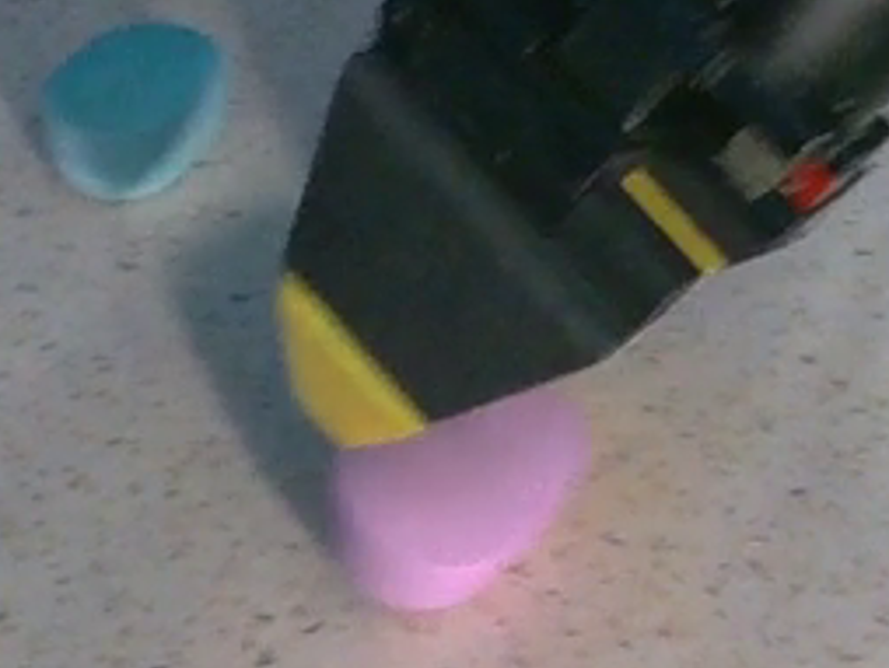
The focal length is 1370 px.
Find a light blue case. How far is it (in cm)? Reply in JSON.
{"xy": [134, 110], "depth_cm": 35.9}
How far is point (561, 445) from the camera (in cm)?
28.8
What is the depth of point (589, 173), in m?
0.192
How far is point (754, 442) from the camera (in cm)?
32.0
